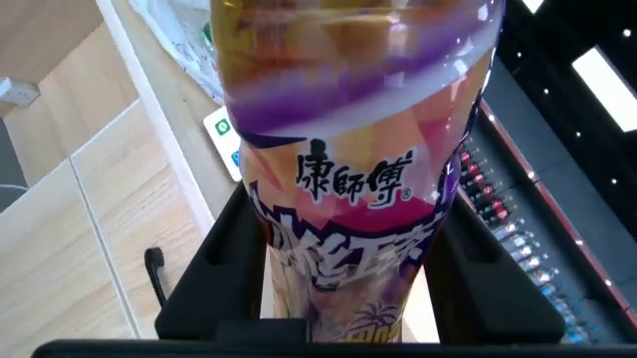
[request] Which is closer to where the photo was taken from, point (285, 113) or point (95, 262)?
[reply] point (285, 113)
[request] Which is closer to where the photo was taken from, point (52, 183) or point (333, 124)?
[reply] point (333, 124)
[request] Which is closer to where the photo was taken from, point (318, 96) or point (199, 192)?
[reply] point (318, 96)
[request] Between point (333, 124) and point (354, 226), what's the distance?
[reply] 26 mm
[request] What's the depth of point (354, 226) in this frame?
[reply] 76 mm
